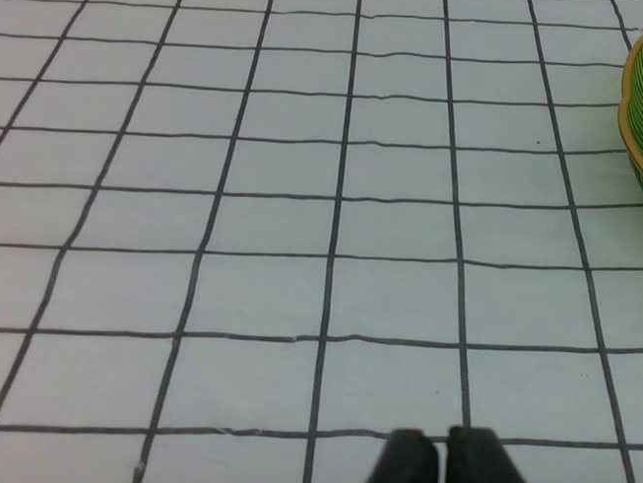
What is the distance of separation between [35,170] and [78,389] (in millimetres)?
121

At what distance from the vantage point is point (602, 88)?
42.7 cm

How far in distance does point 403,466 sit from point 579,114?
339 mm

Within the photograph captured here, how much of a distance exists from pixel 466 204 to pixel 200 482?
0.158 m

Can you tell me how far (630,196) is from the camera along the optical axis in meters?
0.359

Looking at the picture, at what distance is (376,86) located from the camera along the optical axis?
426 mm

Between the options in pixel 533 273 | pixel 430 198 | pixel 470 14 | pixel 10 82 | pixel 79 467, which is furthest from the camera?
pixel 470 14

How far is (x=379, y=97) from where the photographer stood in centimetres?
42.0

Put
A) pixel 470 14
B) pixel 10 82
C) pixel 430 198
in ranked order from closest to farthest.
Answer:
pixel 430 198 → pixel 10 82 → pixel 470 14

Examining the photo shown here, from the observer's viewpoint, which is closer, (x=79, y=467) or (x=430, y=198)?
(x=79, y=467)

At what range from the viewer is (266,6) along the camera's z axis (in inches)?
19.32

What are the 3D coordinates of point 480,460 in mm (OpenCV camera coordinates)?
(19, 26, 103)

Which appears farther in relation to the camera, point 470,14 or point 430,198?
point 470,14

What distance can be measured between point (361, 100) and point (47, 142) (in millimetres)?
137

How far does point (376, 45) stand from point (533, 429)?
0.249 metres

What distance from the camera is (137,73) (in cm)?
43.2

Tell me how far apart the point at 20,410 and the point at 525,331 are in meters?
0.162

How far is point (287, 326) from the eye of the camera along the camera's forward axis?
30.4cm

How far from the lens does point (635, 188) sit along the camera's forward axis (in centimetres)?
36.3

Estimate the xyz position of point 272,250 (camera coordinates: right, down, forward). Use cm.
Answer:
(-1.8, 0.4, 33.4)

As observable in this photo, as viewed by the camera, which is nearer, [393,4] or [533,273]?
[533,273]

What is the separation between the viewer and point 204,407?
0.278 m

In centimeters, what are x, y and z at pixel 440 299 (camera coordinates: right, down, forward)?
(4.2, 2.0, 31.2)
